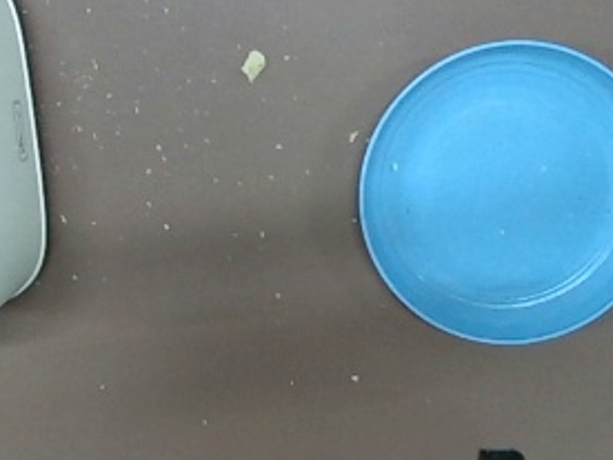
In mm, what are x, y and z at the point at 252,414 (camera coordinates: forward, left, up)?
(614, 39, -127)

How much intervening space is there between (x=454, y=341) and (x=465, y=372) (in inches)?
0.94

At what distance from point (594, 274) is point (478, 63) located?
6.34 inches

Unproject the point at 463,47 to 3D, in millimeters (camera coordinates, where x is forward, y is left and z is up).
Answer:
(556, -102, 119)

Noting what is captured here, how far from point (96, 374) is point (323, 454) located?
16.8cm

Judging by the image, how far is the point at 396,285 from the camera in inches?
22.48

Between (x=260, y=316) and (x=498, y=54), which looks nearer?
(x=498, y=54)

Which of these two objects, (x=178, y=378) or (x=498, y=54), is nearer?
(x=498, y=54)

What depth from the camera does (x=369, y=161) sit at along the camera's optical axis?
55.3cm

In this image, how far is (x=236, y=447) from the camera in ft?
2.033

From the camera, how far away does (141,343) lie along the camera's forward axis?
0.601 meters

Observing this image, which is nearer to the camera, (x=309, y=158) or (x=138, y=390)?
(x=309, y=158)

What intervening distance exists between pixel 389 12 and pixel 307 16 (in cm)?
5.3

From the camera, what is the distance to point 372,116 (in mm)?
566

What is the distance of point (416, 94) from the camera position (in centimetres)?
55.3

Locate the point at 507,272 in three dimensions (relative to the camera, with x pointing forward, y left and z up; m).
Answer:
(0.585, -0.134, -0.027)

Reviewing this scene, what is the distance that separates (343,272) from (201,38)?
0.183m

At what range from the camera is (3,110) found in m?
0.498

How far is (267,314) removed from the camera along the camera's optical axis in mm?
597

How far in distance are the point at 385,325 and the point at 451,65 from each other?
18.2cm

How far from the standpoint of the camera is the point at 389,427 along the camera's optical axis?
617 millimetres
